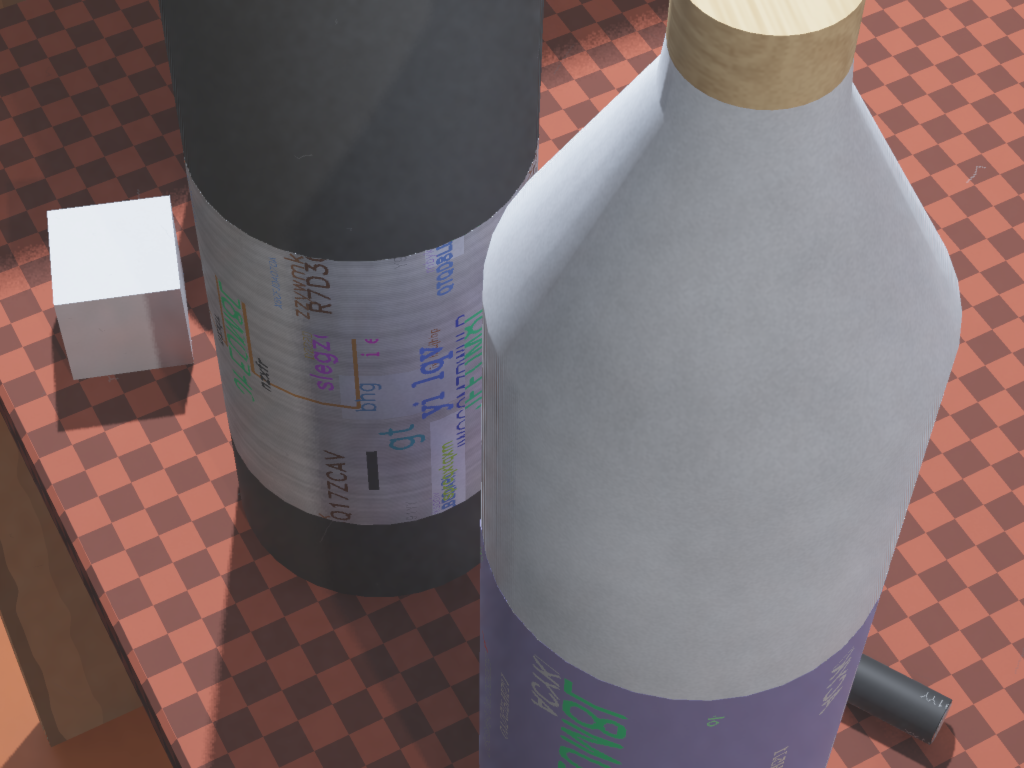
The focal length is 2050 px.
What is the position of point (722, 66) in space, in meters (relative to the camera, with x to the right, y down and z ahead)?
(0.032, -0.048, 0.312)

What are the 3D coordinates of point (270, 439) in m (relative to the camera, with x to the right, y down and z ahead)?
(-0.065, 0.015, 0.554)

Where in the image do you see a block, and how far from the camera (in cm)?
(119, 287), 62.3 cm

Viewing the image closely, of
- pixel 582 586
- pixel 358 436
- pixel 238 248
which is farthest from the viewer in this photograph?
pixel 358 436

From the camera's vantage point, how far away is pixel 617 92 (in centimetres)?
72.8

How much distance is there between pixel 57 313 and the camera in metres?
0.62

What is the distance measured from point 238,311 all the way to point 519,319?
0.17 meters

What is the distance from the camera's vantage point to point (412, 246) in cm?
47.9

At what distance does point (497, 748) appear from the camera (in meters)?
0.49

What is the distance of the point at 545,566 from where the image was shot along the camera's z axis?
39.6cm

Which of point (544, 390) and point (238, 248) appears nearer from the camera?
point (544, 390)

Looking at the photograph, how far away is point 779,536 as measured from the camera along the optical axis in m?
0.36

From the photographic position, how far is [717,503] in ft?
1.16

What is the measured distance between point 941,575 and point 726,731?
0.20 meters

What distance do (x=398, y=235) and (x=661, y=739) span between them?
0.431 ft

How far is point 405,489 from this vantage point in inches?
22.03

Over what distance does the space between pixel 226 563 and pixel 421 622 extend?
0.06 metres

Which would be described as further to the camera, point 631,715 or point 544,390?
point 631,715
